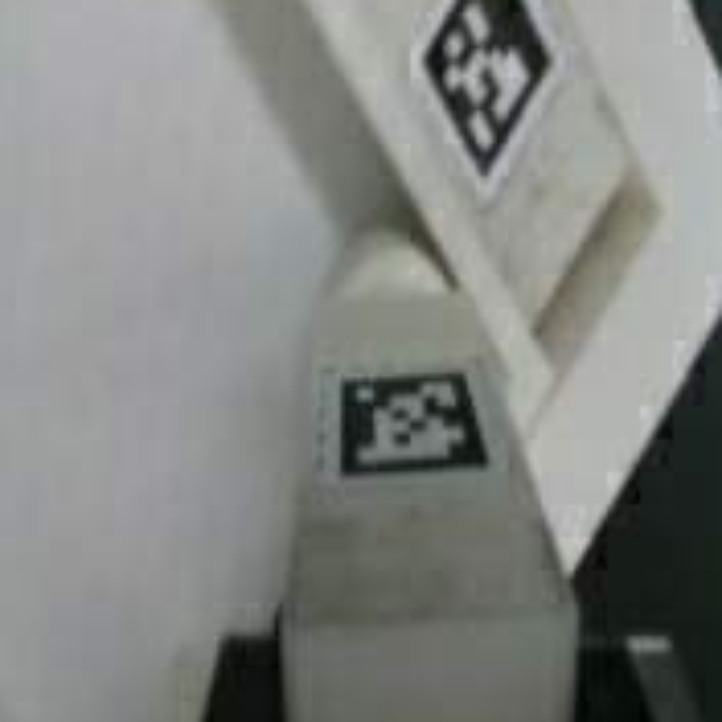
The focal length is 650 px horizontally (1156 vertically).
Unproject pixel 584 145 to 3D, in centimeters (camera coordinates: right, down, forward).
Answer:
(4.7, -2.6, 13.6)

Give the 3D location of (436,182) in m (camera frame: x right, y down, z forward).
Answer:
(0.016, -0.021, 0.135)

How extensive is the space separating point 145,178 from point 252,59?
30mm

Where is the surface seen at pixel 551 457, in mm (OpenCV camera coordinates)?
(43, 12, 144)

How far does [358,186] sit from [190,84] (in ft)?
0.14

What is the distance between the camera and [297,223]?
158 millimetres

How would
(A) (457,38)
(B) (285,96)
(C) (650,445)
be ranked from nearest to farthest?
1. (A) (457,38)
2. (B) (285,96)
3. (C) (650,445)

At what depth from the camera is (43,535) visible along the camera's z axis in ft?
0.53

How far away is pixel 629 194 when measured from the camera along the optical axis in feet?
0.47

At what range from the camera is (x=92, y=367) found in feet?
0.52

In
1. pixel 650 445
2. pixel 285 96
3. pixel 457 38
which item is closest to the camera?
pixel 457 38

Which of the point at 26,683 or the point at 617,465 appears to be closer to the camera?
the point at 617,465

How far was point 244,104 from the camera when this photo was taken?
15.4 cm

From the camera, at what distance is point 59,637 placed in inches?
6.54

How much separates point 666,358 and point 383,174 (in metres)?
0.07

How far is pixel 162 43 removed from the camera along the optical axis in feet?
0.50

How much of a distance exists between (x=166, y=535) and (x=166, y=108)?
0.06 metres

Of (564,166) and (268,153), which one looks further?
(268,153)

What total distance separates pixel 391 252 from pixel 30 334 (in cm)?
8.7

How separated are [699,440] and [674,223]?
5.3 cm

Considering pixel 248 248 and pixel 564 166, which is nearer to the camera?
pixel 564 166

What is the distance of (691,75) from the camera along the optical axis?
0.14 metres

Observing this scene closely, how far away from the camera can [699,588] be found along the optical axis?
7.14 inches
